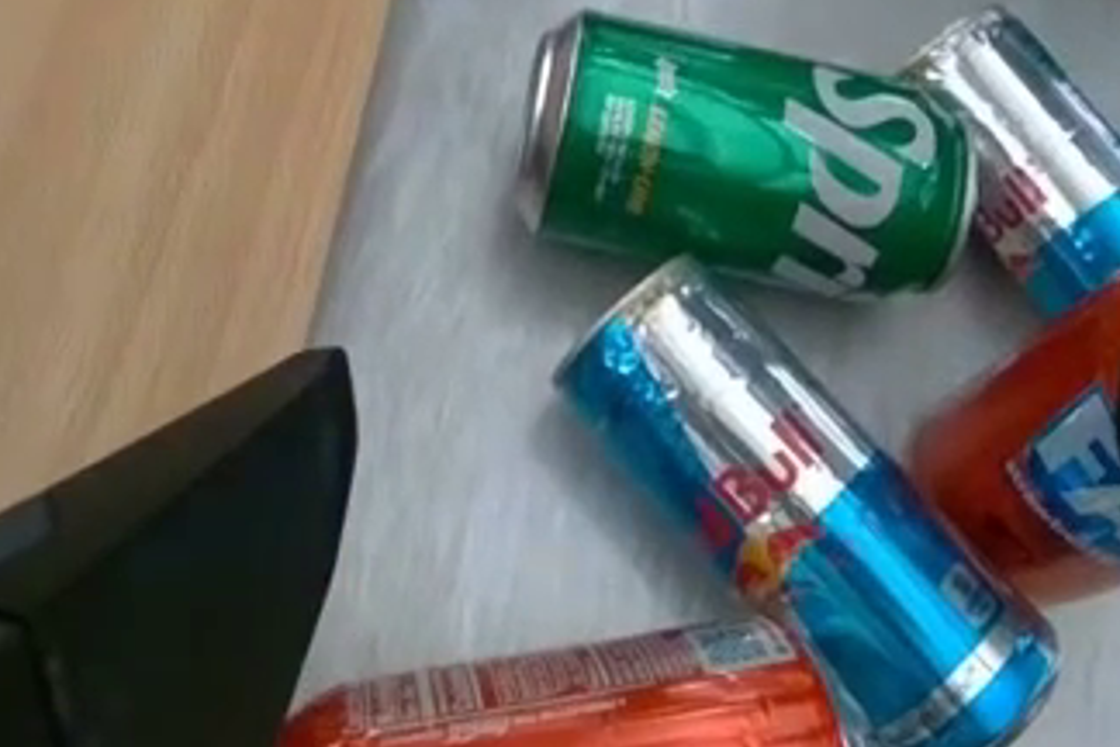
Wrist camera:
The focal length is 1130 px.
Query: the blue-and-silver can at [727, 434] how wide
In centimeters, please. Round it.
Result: 5 cm.
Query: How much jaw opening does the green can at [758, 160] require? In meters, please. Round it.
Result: 0.06 m.
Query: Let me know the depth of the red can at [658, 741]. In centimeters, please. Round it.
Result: 22 cm.
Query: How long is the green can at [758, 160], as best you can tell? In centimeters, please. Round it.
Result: 12 cm.
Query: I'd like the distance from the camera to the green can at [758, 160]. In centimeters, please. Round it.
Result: 29 cm.
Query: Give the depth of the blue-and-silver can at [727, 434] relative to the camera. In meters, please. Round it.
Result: 0.27 m.
